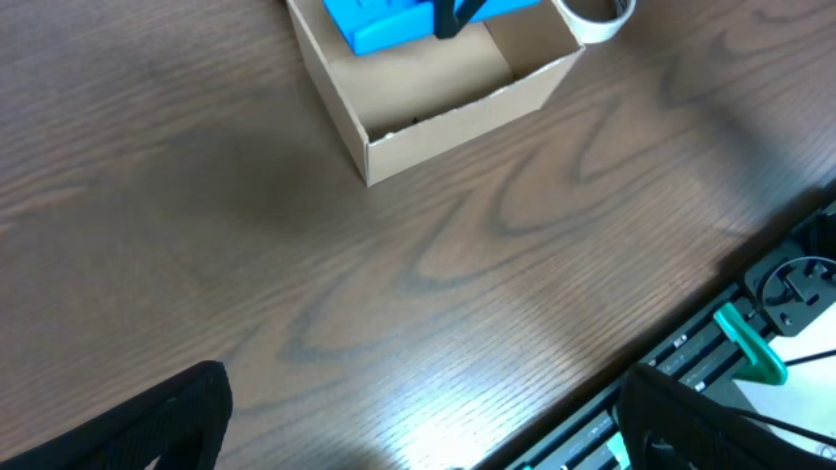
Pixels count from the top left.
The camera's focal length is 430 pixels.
If an object at the centre and the tape roll at pixel (593, 31) were listed from left to right, would the tape roll at pixel (593, 31) be listed after or before the centre object? Format: JSON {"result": "after"}
Would a gripper starting at the right edge of the image have less or more risk of hitting the tape roll at pixel (593, 31) than one at the left edge? Format: JSON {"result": "more"}
